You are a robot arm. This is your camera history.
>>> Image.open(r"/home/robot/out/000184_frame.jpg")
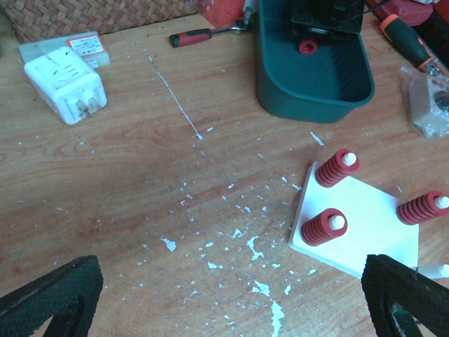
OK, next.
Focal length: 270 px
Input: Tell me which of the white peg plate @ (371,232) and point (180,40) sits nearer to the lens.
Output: white peg plate @ (371,232)
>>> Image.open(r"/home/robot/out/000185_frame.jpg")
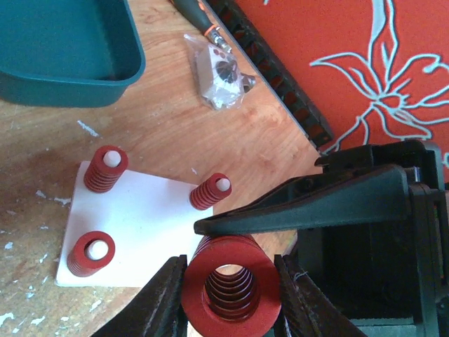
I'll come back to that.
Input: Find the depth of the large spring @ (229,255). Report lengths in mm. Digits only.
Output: 79
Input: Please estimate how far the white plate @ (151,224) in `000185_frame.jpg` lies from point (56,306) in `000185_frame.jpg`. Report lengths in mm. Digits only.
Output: 108
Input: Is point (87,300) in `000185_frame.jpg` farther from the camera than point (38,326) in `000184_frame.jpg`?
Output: Yes
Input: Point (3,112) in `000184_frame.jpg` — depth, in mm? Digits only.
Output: 317
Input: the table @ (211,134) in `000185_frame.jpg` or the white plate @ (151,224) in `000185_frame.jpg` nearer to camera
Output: white plate
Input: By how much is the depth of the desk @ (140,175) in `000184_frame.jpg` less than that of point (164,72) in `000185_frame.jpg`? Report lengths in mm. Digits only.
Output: 98
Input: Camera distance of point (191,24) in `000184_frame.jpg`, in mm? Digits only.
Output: 446
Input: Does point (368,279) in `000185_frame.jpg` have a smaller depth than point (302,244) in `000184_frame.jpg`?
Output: Yes
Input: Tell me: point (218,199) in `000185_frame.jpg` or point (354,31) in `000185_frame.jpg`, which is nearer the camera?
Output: point (218,199) in `000185_frame.jpg`
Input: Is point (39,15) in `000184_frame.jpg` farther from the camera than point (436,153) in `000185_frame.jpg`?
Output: Yes
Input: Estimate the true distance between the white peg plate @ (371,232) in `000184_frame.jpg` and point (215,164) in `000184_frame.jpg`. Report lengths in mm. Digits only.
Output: 214
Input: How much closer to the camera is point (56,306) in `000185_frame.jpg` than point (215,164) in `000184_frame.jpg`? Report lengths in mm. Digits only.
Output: 114
